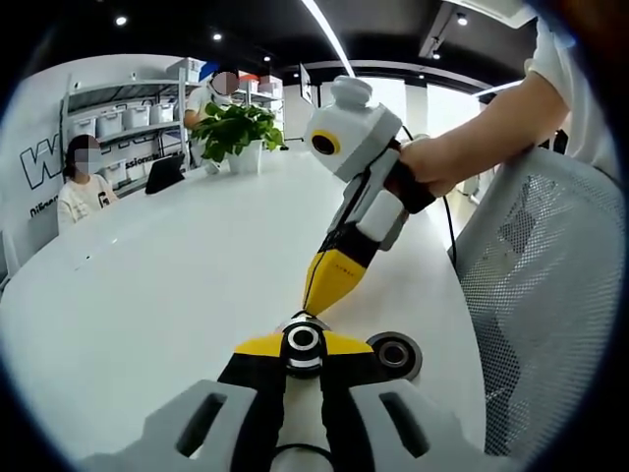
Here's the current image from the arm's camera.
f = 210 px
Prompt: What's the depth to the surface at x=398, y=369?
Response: I'd say 3.9in.

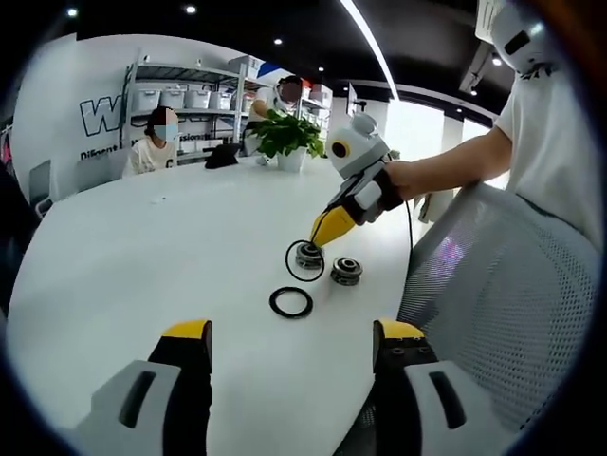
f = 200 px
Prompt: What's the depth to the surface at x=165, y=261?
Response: I'd say 9.5in.

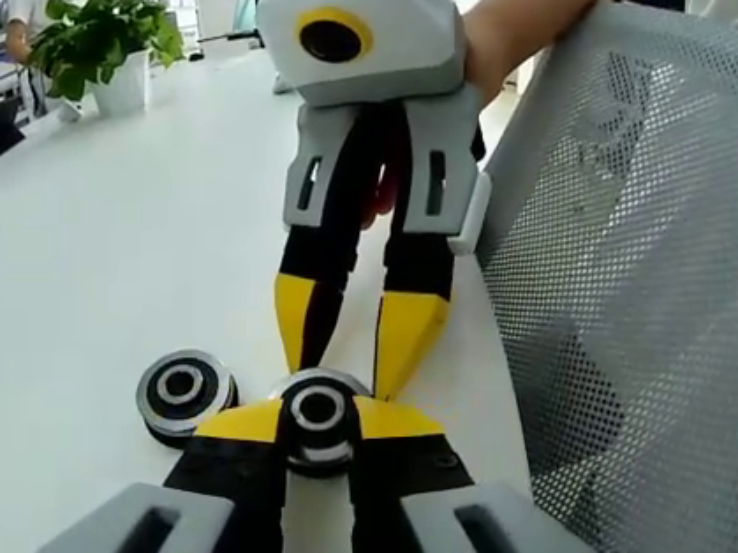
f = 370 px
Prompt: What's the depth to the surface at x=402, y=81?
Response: I'd say 5.3in.

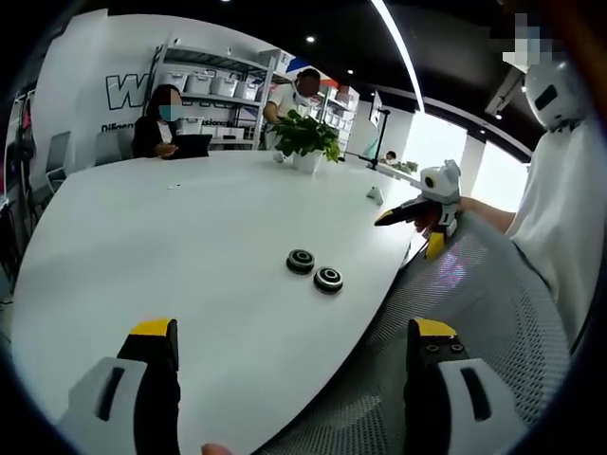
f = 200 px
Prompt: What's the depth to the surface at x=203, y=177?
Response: I'd say 24.8in.

